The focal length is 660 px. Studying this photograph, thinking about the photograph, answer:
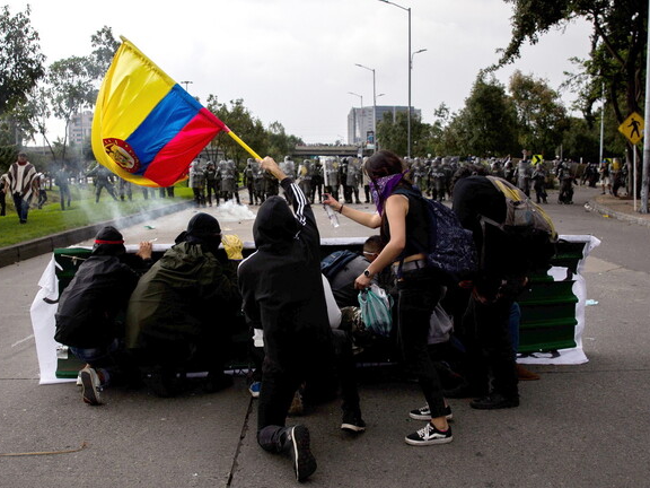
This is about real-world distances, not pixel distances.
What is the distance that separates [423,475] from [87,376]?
2262mm

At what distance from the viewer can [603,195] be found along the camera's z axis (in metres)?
27.3

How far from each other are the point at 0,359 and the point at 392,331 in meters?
3.34

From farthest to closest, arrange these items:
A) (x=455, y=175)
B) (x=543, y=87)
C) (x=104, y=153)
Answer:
1. (x=543, y=87)
2. (x=104, y=153)
3. (x=455, y=175)

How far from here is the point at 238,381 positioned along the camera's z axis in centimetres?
469

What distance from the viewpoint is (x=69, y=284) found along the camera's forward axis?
14.8 ft

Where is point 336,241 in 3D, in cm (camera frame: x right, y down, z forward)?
(9, -2, 475)

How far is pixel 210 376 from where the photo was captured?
177 inches

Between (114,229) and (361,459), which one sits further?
(114,229)

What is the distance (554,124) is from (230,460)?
147 feet

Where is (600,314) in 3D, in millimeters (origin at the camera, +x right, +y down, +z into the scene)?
(2690, 687, 6434)

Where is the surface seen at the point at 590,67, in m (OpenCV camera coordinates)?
(9.47, -6.30, 23.53)

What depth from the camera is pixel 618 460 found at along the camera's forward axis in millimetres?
3339

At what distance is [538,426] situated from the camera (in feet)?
12.5

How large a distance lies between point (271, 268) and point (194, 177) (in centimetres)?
2184

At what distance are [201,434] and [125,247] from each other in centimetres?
160

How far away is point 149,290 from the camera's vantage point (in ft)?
13.9

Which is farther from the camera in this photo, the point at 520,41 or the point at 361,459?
the point at 520,41

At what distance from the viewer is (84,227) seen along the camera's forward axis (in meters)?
14.6

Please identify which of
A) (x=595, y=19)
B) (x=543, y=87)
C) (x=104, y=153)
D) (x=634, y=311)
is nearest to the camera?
(x=104, y=153)

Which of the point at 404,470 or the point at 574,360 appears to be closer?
the point at 404,470

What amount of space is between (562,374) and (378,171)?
2184 mm

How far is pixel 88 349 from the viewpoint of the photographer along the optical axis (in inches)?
170
